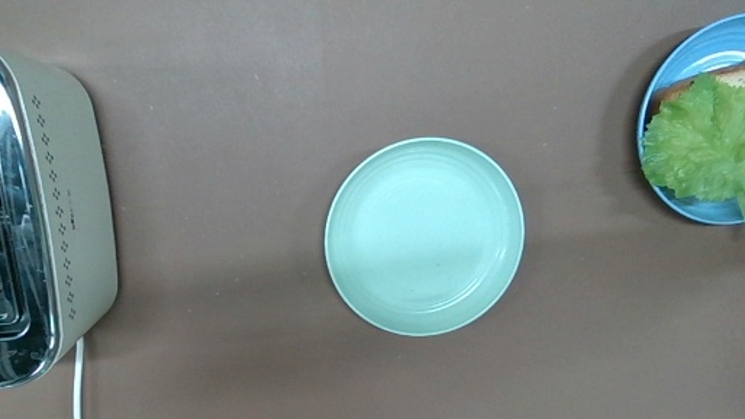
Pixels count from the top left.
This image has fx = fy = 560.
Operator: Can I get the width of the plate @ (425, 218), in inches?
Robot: Around 7.9 in.
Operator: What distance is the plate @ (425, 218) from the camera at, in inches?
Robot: Around 22.3 in.
